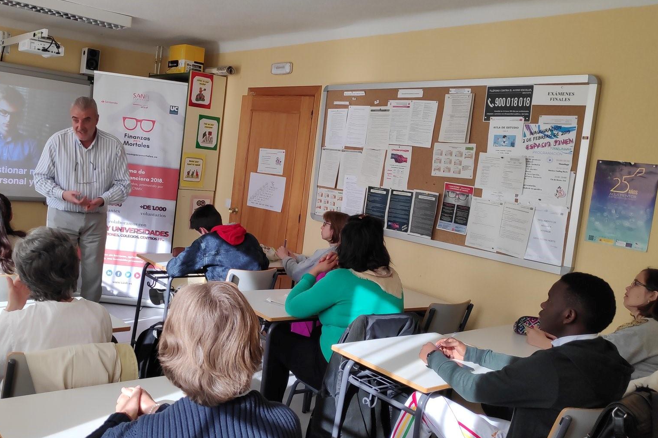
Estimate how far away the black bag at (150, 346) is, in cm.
242.0
